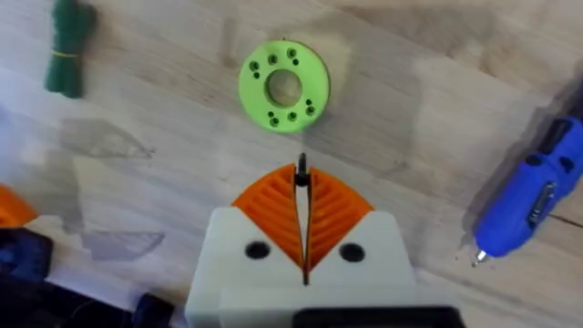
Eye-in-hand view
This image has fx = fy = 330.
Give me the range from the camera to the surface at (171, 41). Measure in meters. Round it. 0.34 meters
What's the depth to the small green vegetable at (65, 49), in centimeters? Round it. 33 centimeters
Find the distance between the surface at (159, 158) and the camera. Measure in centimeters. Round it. 39 centimeters
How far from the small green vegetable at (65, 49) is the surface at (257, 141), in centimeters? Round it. 21 centimeters
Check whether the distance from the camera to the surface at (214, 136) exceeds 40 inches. No
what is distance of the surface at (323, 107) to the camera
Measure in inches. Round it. 13 inches
